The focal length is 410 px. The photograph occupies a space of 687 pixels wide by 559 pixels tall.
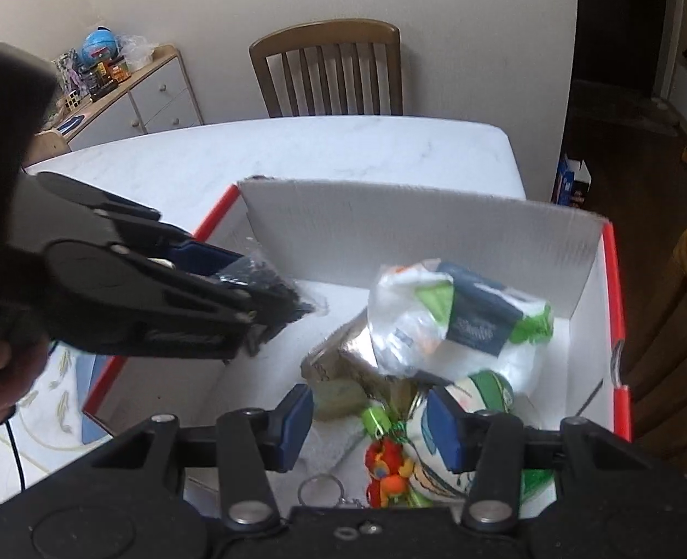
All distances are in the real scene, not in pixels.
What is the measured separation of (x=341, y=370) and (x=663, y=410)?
1.445 ft

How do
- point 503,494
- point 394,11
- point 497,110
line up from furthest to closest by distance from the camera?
1. point 497,110
2. point 394,11
3. point 503,494

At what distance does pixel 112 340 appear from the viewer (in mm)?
113

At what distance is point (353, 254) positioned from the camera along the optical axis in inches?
13.22

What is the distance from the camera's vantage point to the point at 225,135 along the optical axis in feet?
2.096

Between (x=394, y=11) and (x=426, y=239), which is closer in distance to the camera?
(x=426, y=239)

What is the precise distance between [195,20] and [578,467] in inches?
59.39

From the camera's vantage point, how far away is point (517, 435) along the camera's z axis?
80mm

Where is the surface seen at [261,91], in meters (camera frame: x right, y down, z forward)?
(-0.267, -0.599, 1.189)

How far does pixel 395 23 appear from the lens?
104.4cm

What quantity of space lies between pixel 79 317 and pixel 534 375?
229 mm

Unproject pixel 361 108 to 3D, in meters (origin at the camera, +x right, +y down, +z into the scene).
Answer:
(0.050, -0.543, 1.217)

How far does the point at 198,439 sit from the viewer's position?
8.5 cm

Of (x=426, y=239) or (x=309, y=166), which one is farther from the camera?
(x=309, y=166)

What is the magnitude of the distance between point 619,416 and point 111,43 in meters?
1.641

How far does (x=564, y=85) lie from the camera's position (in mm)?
1049

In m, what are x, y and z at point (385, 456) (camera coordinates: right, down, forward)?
(0.024, 0.105, 0.226)

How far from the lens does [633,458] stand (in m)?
0.064

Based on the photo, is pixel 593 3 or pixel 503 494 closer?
pixel 503 494

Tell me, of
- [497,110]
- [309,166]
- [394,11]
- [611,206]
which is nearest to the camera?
[309,166]

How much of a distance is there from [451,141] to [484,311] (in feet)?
1.165

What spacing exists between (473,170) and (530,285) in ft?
0.723

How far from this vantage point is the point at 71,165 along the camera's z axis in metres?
0.755
